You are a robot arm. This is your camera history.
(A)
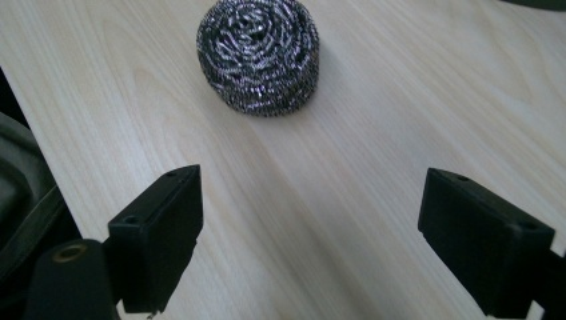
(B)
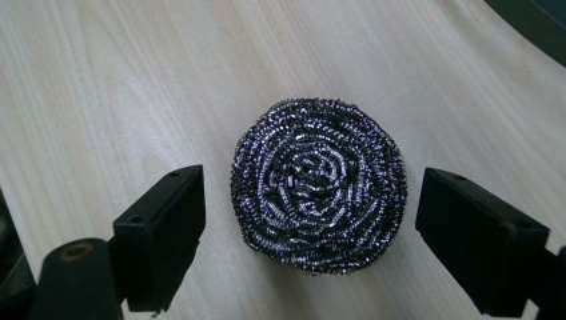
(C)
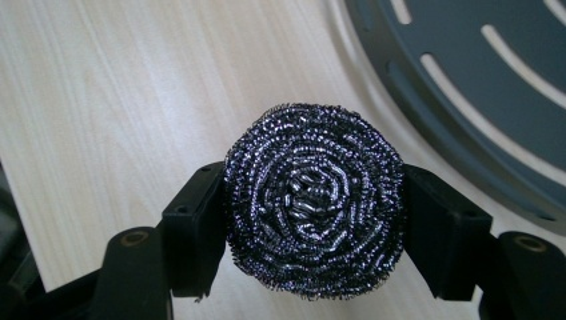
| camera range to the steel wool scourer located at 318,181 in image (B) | 9.0 cm |
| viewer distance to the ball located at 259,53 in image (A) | 12.8 cm |
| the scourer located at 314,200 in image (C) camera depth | 8.3 cm |
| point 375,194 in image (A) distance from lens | 14.9 cm |
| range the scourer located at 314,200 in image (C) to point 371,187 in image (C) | 1.7 cm |
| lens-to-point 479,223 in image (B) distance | 6.9 cm |
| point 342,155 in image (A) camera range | 15.4 cm |
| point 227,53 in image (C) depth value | 17.8 cm |
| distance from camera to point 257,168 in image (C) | 8.5 cm |
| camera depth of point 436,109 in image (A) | 15.6 cm |
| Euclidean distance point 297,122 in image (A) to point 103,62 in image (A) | 12.3 cm |
